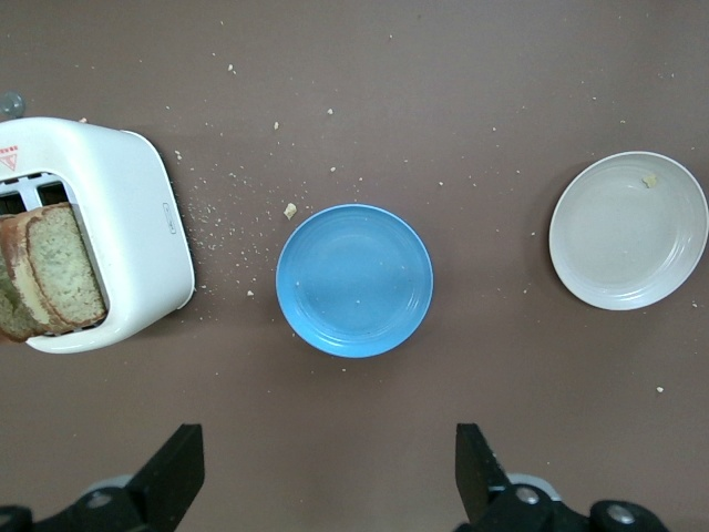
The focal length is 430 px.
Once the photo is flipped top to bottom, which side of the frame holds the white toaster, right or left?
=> left
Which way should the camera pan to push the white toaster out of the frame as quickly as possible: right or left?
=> right
